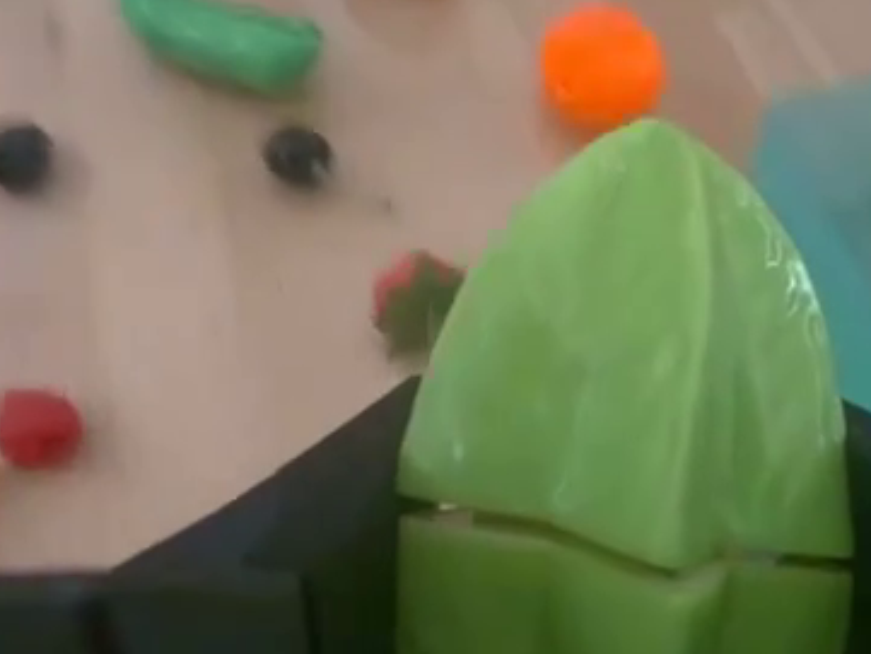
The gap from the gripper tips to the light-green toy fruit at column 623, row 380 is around 0.03 m.
